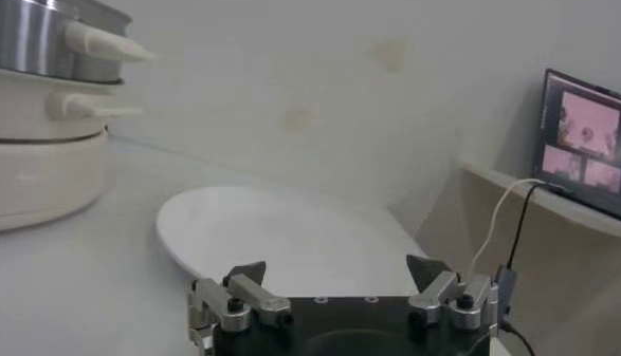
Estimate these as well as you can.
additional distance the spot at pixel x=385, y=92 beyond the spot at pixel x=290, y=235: 27 cm
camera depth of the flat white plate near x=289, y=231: 50 cm
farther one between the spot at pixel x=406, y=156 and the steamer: the spot at pixel x=406, y=156
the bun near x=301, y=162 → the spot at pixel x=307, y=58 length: no bun in view
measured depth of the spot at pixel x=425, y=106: 78 cm
